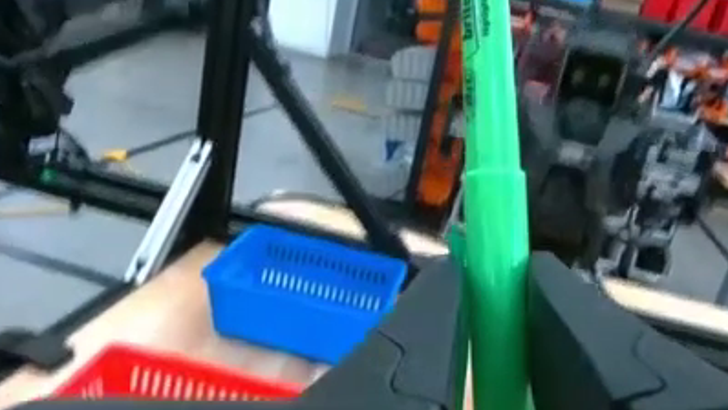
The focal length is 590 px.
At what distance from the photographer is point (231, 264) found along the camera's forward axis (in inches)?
20.96

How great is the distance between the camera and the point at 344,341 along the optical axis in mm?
478

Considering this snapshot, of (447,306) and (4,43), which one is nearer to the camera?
(447,306)

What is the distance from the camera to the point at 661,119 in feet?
6.31

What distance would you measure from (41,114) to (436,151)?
2029mm

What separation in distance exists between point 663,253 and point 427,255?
1.80 meters

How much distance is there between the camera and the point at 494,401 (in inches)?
3.69

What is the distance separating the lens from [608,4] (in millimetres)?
1926

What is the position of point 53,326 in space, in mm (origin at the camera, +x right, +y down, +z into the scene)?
(-235, 92, 482)

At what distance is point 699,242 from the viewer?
324.0 cm

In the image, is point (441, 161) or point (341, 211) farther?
point (441, 161)

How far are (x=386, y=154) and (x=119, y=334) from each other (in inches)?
100.14

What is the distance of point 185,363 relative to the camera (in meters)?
0.38

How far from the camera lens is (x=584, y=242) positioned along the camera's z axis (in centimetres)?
54.3

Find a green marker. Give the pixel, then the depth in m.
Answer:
[489,119], 0.106 m

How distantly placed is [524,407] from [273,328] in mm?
414

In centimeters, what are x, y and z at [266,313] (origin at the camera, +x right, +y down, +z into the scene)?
(-7.6, 8.6, 48.5)

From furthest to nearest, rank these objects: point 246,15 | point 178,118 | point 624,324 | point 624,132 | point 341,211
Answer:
1. point 178,118
2. point 341,211
3. point 246,15
4. point 624,132
5. point 624,324
